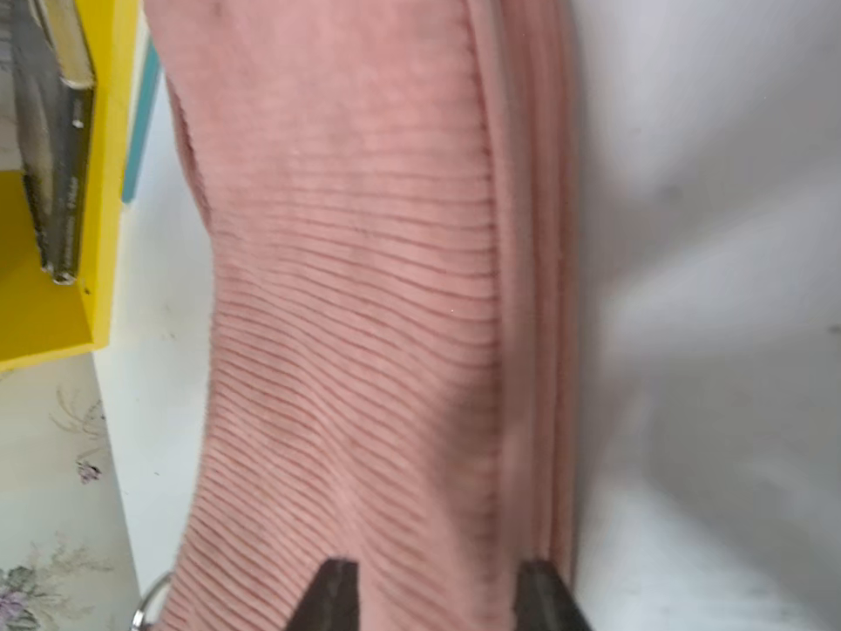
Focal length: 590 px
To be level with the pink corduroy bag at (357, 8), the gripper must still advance 0.053 metres.
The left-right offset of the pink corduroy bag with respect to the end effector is 0.013 metres left.
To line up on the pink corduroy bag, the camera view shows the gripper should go up.
